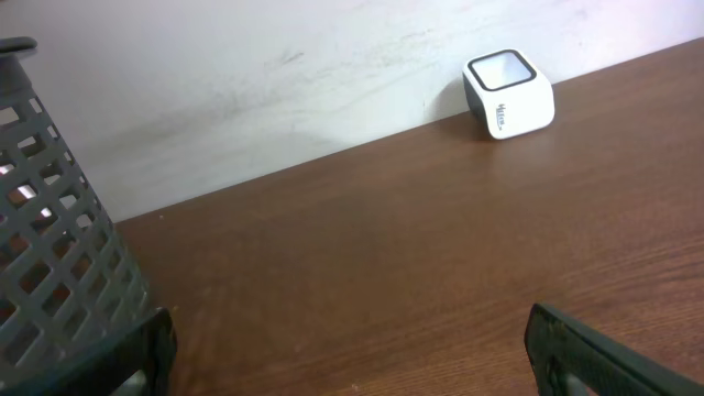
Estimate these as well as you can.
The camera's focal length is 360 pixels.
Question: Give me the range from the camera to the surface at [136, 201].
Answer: 662 millimetres

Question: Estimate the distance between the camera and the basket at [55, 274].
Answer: 253 millimetres

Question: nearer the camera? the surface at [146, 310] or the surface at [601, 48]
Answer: the surface at [146, 310]

